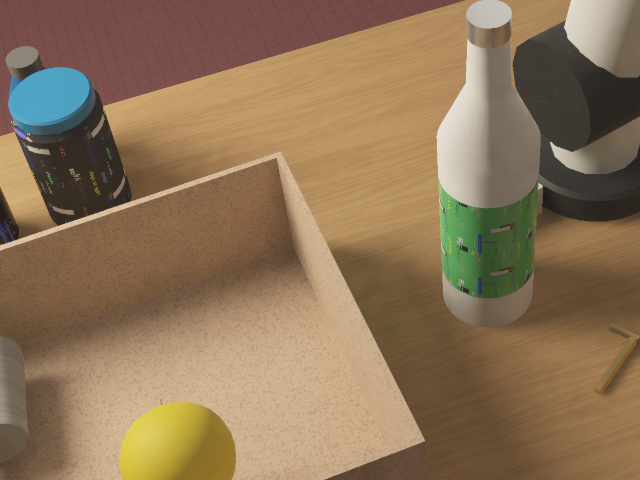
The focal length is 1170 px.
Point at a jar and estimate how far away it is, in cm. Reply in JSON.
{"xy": [68, 144], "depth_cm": 100.6}
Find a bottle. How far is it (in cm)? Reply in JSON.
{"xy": [488, 181], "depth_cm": 84.3}
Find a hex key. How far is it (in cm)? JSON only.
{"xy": [618, 358], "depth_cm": 93.7}
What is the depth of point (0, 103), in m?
2.183
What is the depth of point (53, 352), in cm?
100.6
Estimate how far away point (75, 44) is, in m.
2.273
